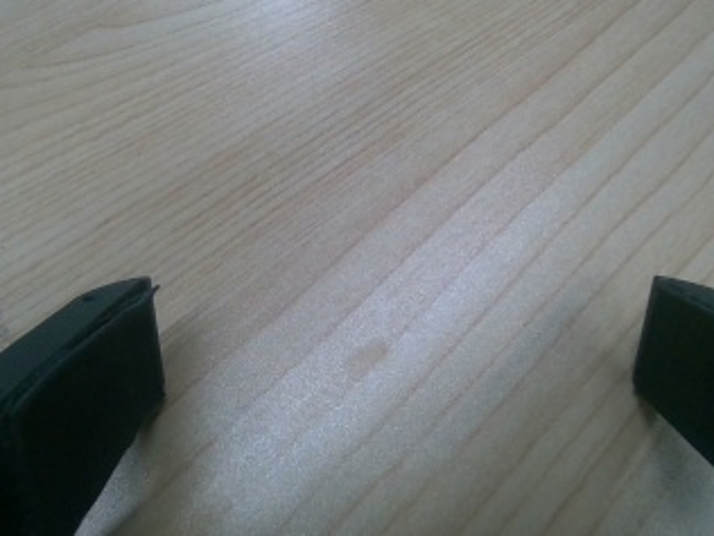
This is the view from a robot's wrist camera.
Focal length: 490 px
| point <100, 408> depth from viewpoint | 68 mm |
| shallower of point <455, 482> and point <306, 64> | point <455, 482> |
| point <660, 394> z distance from camera | 85 mm |
| point <446, 353> distance from lens | 102 mm |
| closest between point <315, 256> and point <588, 48> | point <315, 256> |
